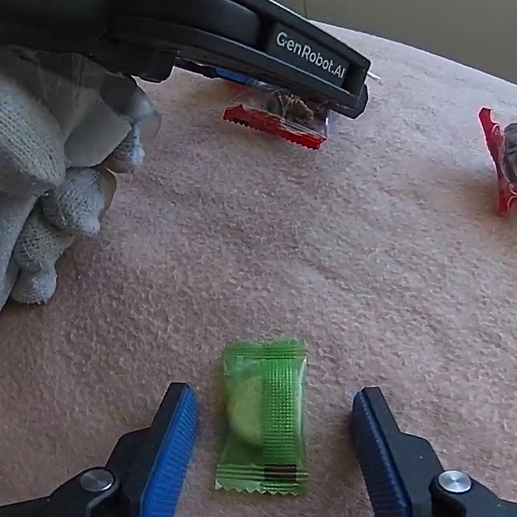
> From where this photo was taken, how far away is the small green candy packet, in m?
0.117 meters
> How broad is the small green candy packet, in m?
0.023 meters
